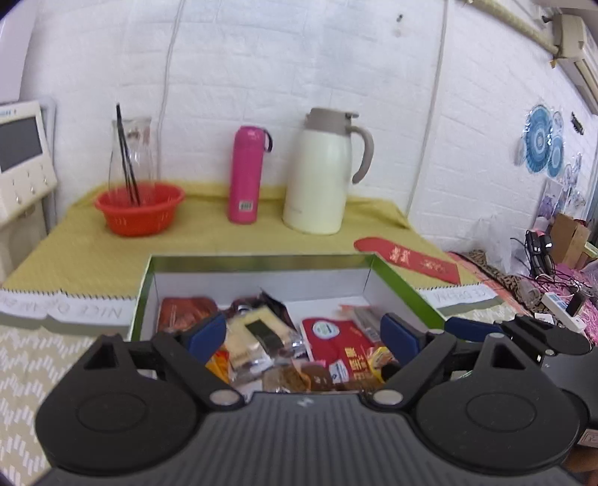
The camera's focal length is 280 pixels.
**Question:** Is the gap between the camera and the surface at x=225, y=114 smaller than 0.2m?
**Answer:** No.

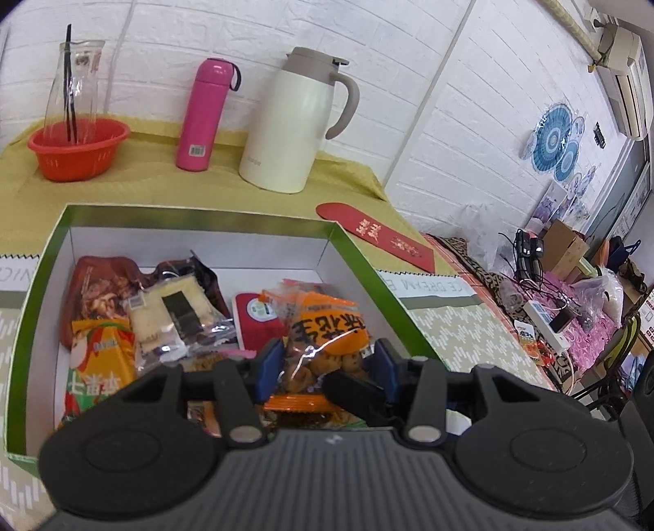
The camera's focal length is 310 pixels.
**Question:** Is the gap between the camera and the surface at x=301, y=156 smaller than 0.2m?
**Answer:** No.

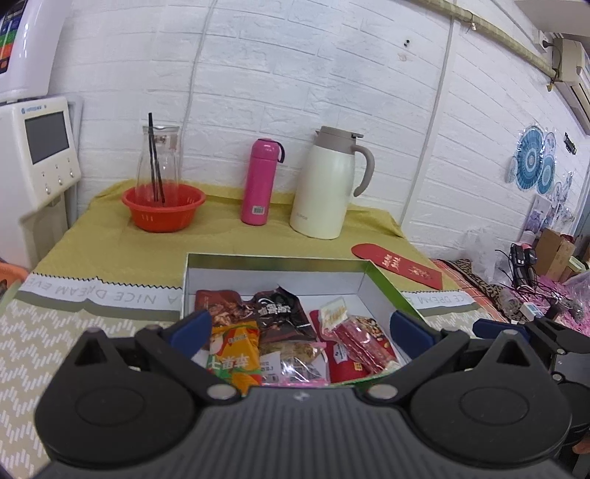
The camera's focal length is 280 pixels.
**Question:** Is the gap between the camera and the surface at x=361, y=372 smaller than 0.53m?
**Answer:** Yes.

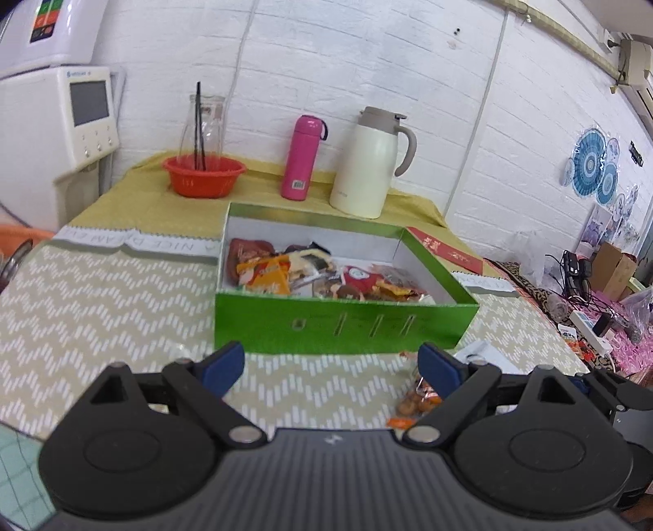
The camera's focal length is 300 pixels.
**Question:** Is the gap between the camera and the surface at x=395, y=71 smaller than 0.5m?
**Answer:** No.

